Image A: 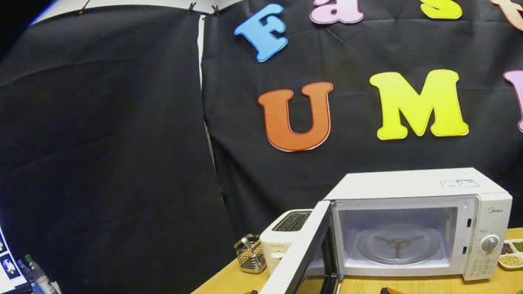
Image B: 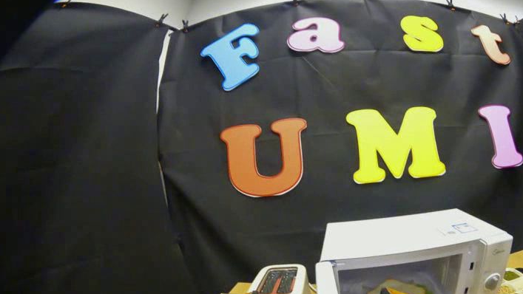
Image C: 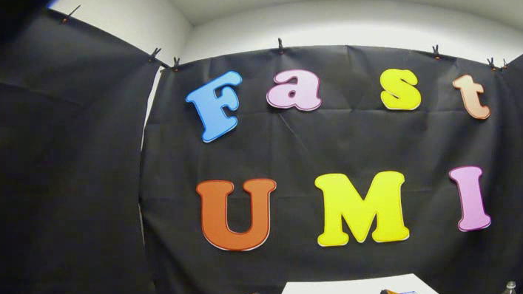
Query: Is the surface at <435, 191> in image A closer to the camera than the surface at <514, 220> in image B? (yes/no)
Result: yes
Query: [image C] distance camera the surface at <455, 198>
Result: 667 millimeters
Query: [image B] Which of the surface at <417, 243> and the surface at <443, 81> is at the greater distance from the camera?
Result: the surface at <443, 81>
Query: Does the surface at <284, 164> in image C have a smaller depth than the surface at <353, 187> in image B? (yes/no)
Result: no
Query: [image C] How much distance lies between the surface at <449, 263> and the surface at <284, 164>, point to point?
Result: 819 millimeters
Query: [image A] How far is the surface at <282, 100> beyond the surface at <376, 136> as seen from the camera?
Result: 150 millimeters
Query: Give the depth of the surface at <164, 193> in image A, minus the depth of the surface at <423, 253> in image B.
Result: 593 millimeters
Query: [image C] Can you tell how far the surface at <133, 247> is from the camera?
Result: 767 millimeters
